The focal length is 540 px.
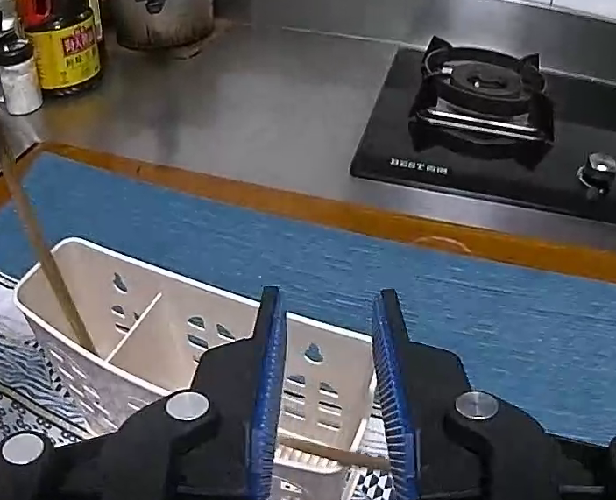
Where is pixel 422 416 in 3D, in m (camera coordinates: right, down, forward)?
(0.019, 0.028, 0.086)

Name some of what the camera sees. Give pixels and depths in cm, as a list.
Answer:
- chopstick [36, 241]: 27.2 cm
- caddy [185, 328]: 30.2 cm

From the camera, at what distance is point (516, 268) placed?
0.451 m

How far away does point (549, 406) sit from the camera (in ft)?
1.212

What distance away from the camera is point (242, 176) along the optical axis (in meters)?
0.625

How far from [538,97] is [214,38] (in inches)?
23.49

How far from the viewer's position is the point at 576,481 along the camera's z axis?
0.237ft

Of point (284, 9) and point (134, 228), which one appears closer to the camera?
point (134, 228)

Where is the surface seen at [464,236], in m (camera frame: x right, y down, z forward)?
(0.158, -0.011, 0.530)

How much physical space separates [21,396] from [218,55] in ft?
2.276

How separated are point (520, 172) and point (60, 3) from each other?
70.1 centimetres

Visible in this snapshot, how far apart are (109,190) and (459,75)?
1.660ft

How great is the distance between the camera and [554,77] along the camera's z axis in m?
0.857

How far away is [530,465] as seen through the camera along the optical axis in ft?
0.235

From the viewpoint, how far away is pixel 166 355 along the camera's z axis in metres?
0.311

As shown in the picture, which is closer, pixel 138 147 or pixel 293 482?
pixel 293 482

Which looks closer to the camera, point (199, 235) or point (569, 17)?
point (199, 235)

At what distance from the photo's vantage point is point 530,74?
730 millimetres
